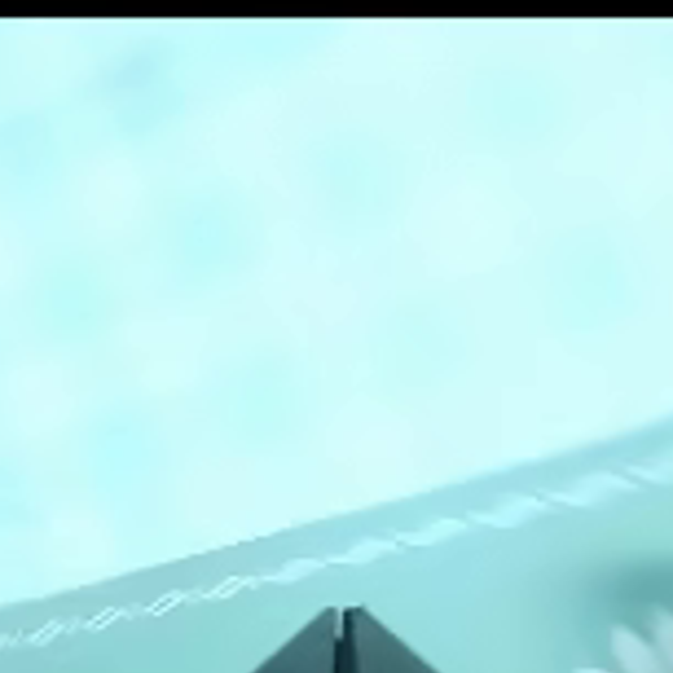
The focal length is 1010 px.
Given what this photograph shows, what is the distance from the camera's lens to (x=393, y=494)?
0.45 meters

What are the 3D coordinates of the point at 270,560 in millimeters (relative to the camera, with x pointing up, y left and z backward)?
(-105, 31, -464)

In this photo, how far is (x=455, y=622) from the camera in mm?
434

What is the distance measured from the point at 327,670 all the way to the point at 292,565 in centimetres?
30.7

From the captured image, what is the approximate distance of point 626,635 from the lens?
41.3cm

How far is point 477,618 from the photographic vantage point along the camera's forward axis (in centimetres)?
43.1

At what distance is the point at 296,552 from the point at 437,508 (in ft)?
0.23

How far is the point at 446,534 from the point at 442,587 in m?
0.02

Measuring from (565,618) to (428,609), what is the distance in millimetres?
59

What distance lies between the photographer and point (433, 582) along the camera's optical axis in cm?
43.9

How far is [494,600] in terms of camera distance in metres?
0.43

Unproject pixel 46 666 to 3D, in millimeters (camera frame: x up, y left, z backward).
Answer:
(-167, 148, -497)

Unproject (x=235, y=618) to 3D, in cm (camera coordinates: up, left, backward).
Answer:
(-13.3, 4.8, -46.7)

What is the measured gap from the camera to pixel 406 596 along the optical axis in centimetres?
44.2

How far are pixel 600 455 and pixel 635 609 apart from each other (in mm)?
66

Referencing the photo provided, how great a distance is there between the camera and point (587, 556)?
41.9cm

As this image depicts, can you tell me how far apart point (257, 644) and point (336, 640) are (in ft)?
1.00

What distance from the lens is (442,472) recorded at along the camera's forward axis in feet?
1.45
